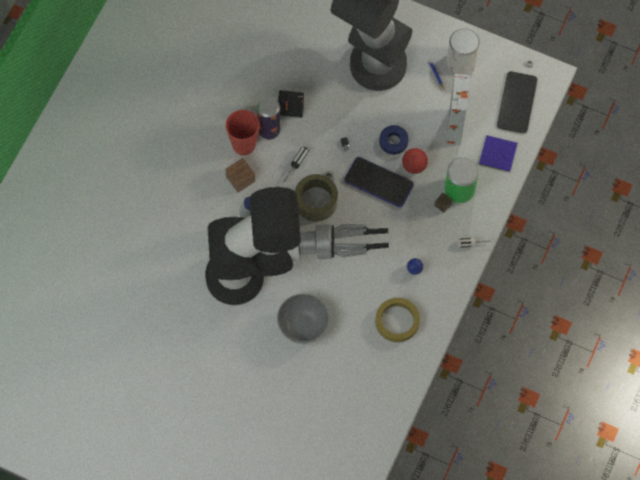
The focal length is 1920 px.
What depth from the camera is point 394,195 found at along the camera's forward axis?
15.051 ft

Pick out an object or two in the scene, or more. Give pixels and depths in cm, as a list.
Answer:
- box (457, 109): 447.7 cm

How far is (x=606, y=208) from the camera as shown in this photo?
5560mm

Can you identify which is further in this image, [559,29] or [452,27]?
[559,29]

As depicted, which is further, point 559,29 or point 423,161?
point 559,29

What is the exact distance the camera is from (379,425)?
14.360ft

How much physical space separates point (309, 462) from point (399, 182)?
0.724 meters

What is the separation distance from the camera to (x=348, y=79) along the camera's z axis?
15.469ft

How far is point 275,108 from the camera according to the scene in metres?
4.534

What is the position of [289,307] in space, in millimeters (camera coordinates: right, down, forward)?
(-71, 157, 4461)

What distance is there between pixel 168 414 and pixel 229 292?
31.8 cm

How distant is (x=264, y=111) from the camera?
453.1 cm

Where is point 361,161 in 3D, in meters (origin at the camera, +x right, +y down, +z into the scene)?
(0.100, -0.189, 4.621)

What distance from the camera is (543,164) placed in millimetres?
5612

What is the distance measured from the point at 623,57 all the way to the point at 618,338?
896mm

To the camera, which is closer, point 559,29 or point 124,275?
point 124,275

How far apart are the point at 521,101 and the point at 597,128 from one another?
1026 mm

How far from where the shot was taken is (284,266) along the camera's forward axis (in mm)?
4354
